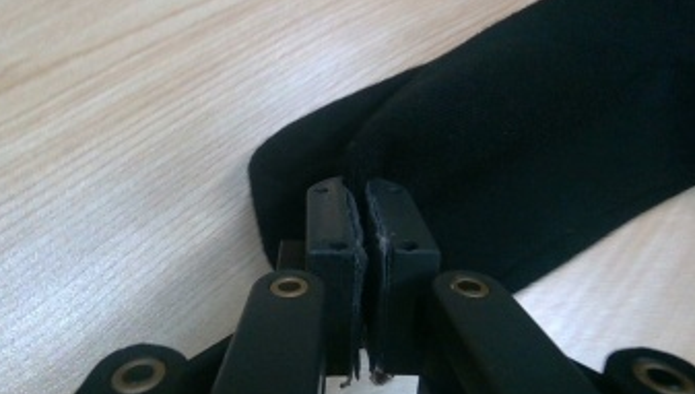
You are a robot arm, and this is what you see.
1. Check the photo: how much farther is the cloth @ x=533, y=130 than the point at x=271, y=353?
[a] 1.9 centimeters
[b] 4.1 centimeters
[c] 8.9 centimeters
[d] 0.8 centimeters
[c] 8.9 centimeters
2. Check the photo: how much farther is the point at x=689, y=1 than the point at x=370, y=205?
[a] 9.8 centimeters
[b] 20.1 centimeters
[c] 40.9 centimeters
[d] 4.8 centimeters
[a] 9.8 centimeters
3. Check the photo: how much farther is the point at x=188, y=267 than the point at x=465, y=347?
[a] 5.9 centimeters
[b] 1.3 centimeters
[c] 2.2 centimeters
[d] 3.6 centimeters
[a] 5.9 centimeters
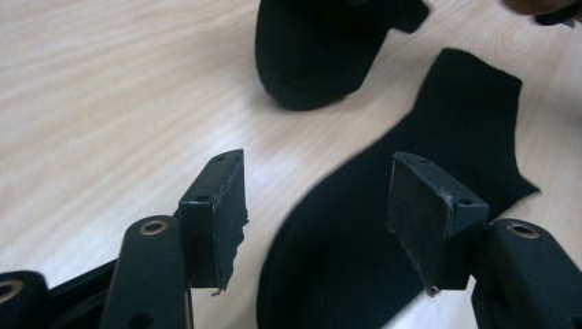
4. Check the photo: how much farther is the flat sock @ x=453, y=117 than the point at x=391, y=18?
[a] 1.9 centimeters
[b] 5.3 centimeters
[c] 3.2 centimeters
[b] 5.3 centimeters
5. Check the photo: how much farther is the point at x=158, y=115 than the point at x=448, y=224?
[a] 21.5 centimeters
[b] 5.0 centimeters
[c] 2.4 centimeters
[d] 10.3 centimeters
[d] 10.3 centimeters
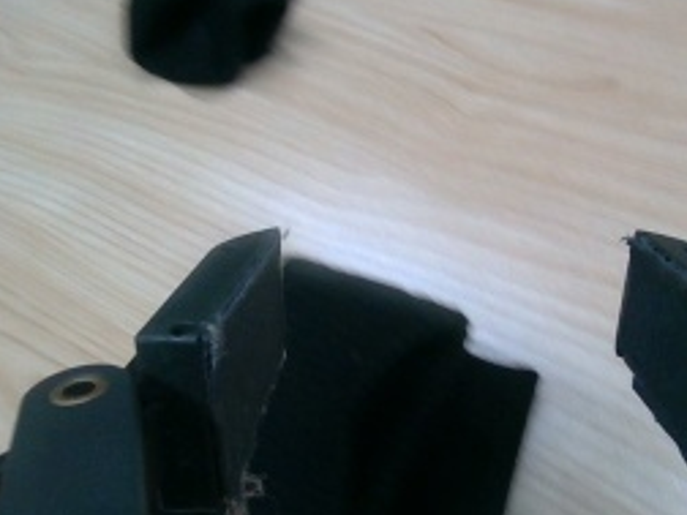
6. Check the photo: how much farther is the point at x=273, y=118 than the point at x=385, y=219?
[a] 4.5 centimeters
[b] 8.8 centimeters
[a] 4.5 centimeters
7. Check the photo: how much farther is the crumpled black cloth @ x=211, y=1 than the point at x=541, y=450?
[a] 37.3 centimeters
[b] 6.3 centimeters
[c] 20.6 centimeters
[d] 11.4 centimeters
[d] 11.4 centimeters
